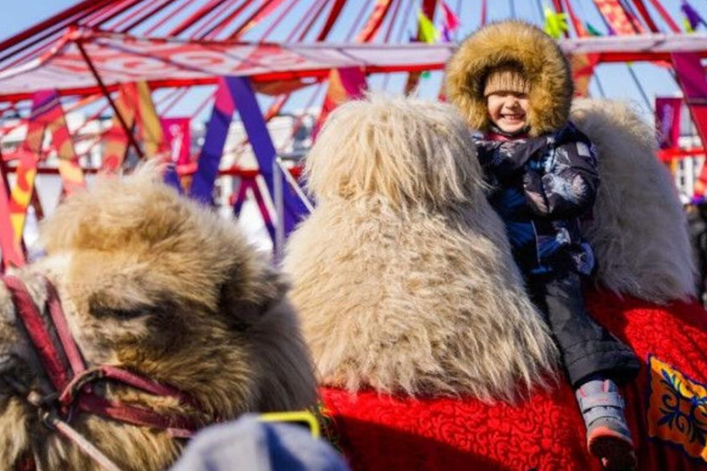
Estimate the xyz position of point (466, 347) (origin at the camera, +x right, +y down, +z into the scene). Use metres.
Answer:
(0.22, 0.22, 1.81)

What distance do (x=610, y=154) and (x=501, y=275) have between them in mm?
678

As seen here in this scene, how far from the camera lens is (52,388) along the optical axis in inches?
52.0

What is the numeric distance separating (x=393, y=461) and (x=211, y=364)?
1.42ft

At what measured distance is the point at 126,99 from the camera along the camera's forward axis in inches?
280

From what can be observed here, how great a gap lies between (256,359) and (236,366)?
0.16 feet

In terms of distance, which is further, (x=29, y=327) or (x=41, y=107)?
(x=41, y=107)

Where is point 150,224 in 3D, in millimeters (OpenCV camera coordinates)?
(-307, -17, 1412)

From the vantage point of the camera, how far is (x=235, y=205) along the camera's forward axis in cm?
1344

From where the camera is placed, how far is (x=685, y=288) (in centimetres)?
241

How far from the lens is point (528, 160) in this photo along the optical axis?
219cm

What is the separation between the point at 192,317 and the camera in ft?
4.59

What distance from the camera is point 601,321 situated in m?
2.13

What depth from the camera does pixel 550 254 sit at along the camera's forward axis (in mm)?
2089

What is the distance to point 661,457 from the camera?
1.97 m

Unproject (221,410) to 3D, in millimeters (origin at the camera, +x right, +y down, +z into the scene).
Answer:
(-194, 258, 1377)

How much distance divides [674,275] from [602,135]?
40 centimetres

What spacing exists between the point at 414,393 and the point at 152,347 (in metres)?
0.59

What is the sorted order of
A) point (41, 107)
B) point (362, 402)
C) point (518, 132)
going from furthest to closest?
1. point (41, 107)
2. point (518, 132)
3. point (362, 402)

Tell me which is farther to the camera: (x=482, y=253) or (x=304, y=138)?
(x=304, y=138)

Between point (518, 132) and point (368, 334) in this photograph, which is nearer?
point (368, 334)

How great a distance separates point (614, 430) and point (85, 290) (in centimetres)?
101

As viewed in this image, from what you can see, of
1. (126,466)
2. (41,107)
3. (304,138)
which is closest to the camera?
(126,466)
